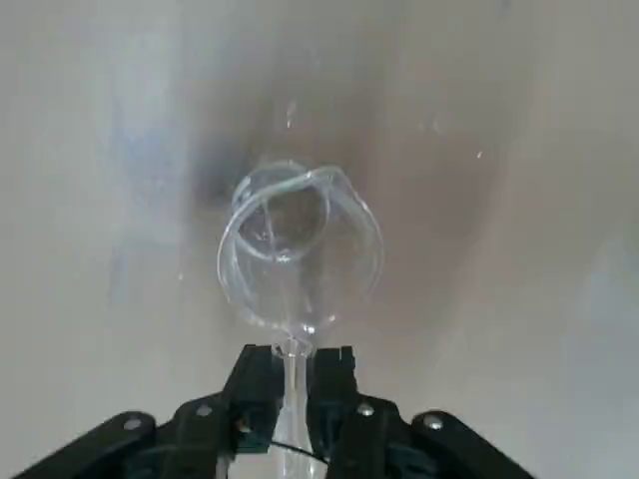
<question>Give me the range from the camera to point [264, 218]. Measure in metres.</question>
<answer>approx. 0.267 m</answer>
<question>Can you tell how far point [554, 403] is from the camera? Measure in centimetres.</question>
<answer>approx. 39.8 cm</answer>
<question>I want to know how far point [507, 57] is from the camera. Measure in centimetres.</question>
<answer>approx. 26.6 cm</answer>
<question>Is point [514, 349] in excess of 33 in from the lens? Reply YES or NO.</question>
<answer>NO</answer>
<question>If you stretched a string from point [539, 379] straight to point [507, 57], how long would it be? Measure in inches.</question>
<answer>approx. 11.9 in</answer>
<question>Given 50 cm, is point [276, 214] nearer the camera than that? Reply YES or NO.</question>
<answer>YES</answer>
